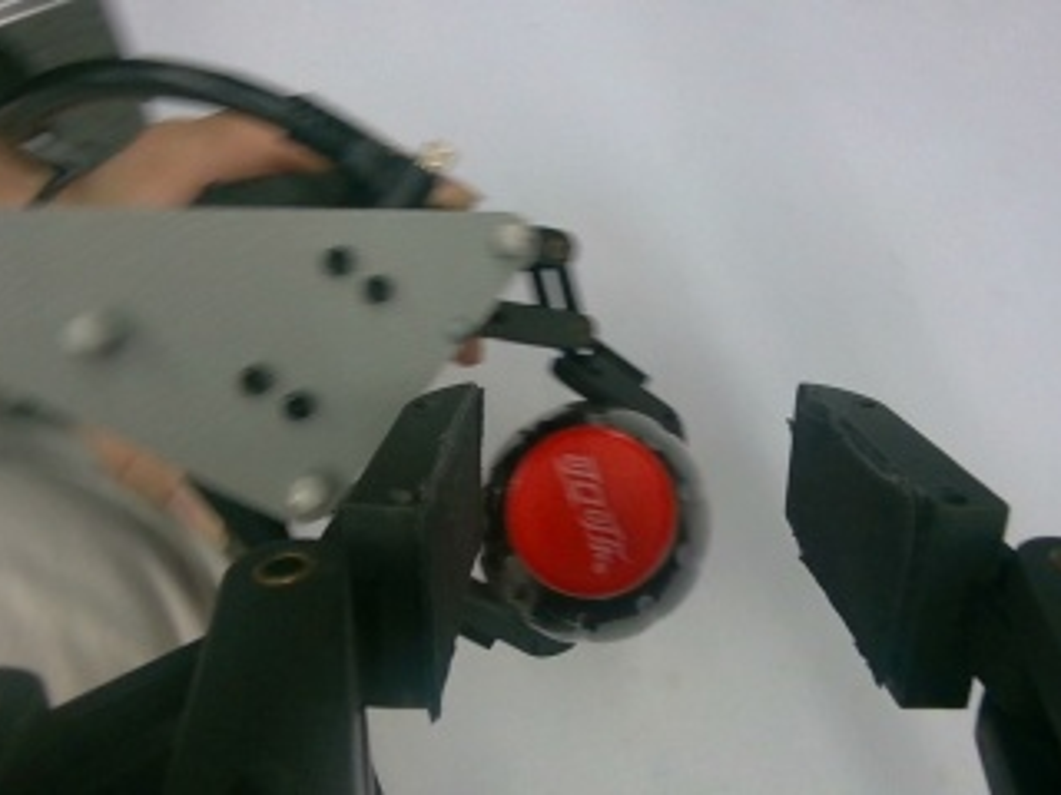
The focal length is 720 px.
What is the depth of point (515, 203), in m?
0.35
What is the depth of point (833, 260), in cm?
33.6
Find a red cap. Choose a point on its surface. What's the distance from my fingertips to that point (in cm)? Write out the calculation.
Where the fingertips would meet: pixel (628, 452), depth ≈ 11.2 cm
Red cap: pixel (591, 491), depth ≈ 14.2 cm
Ahead = object depth - fingertip depth = 14.2 - 11.2 = 3.0 cm
Right of the fingertips ≈ -0.5 cm
Down from the fingertips ≈ 1.0 cm
Straight-line distance = √(ahead² + right² + down²) = √(3.0² + (-0.5)² + 1.0²) = 3.2 cm
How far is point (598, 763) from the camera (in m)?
0.30
